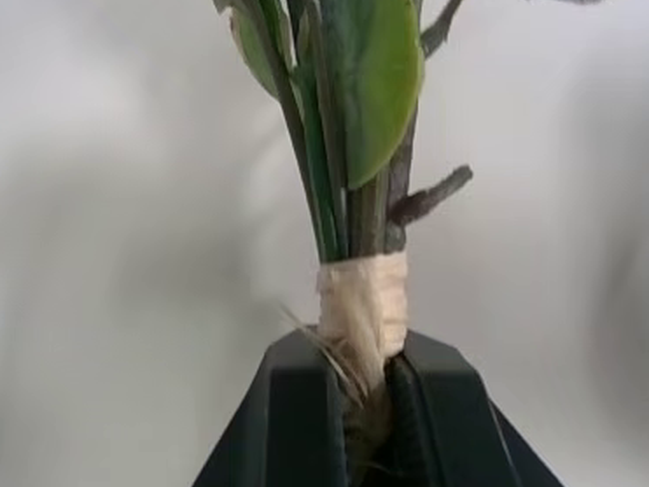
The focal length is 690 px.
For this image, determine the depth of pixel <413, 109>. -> 8.8 cm
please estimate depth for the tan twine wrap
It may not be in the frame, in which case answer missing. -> 8.3 cm
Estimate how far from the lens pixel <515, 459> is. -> 7.0 cm
